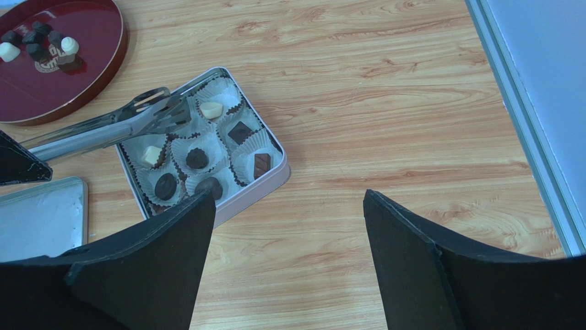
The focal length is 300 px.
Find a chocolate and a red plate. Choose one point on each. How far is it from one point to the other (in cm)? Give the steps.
Chocolate: at (165, 187), depth ≈ 39.6 cm
Red plate: at (43, 93), depth ≈ 51.1 cm
Offset across the image ≈ 30.5 cm
Depth offset = 51.1 - 39.6 = 11.5 cm
Straight-line distance = sqrt(offset across the image^2 + depth offset^2) = sqrt(30.5^2 + 11.5^2) = 32.6 cm
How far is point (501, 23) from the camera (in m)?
0.490
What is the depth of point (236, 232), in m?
0.381
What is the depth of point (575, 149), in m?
0.380
